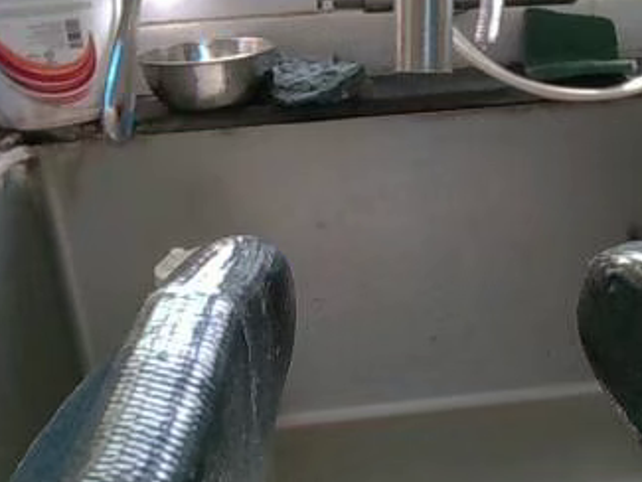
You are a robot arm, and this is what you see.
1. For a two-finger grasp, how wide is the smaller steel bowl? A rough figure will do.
0.07 meters.
